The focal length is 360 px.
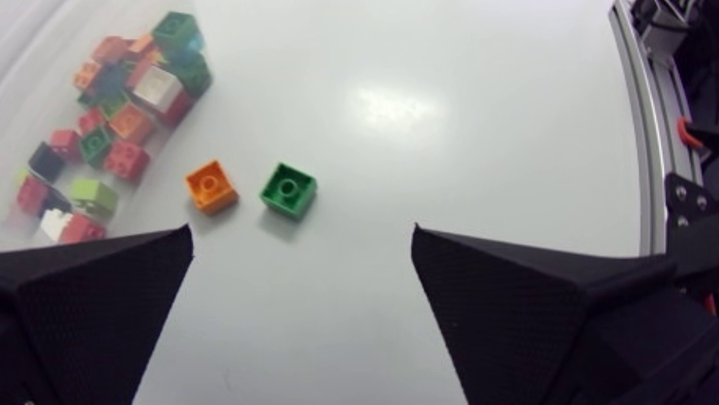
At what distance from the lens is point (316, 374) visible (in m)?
0.233

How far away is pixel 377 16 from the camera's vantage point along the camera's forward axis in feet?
1.145

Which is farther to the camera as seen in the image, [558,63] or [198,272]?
[558,63]

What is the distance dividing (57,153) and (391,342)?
0.860 feet

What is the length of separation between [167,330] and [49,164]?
0.153 meters

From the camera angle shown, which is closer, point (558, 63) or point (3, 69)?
point (3, 69)

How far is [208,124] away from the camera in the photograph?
0.984 feet

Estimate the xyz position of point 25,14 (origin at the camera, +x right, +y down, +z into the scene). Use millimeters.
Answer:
(-307, -164, 185)

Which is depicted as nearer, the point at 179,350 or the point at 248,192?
the point at 179,350

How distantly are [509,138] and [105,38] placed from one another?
1.072ft

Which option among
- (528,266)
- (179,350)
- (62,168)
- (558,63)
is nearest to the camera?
(528,266)

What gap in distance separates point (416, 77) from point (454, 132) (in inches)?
2.61

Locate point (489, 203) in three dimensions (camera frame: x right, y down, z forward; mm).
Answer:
(106, 3, 277)

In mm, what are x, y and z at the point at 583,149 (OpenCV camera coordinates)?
(220, -40, 295)

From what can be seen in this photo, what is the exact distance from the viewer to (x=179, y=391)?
221 mm

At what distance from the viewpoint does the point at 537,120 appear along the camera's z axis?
305 millimetres

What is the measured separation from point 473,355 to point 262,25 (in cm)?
37.5

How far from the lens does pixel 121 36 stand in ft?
0.585

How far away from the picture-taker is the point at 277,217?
272mm

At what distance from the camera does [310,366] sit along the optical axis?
0.235 metres

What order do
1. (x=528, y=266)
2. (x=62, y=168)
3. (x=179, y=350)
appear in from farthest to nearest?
1. (x=179, y=350)
2. (x=62, y=168)
3. (x=528, y=266)

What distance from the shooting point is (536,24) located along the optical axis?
352 mm

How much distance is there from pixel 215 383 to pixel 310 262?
0.119 m
